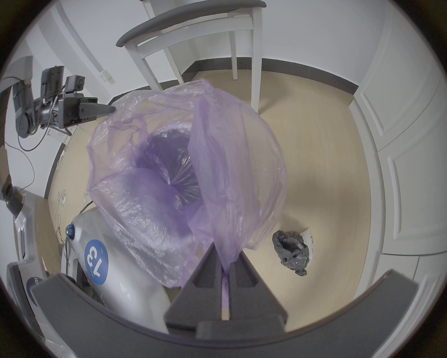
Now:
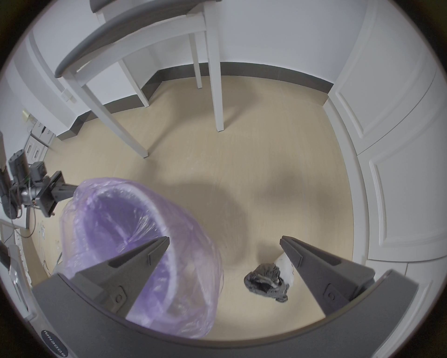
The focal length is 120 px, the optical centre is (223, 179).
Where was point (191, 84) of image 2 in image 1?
[227, 75]
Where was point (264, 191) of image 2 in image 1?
[291, 171]
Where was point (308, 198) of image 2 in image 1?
[330, 185]
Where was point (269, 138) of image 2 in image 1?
[298, 127]
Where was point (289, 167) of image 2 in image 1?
[314, 154]
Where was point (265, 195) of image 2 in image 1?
[292, 175]
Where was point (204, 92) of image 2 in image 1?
[240, 83]
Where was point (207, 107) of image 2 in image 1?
[242, 95]
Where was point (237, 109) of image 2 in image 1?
[269, 100]
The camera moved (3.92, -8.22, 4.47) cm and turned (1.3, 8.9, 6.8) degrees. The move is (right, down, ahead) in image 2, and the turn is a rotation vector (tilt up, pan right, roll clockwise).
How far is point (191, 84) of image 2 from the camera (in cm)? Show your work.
Match in image 1: (227, 75)
Lens distortion: too large to triangulate
Estimated depth ≈ 60.5 cm
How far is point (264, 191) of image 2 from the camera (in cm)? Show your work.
Match in image 1: (291, 171)
Lens distortion: too large to triangulate
Estimated depth ≈ 38.2 cm
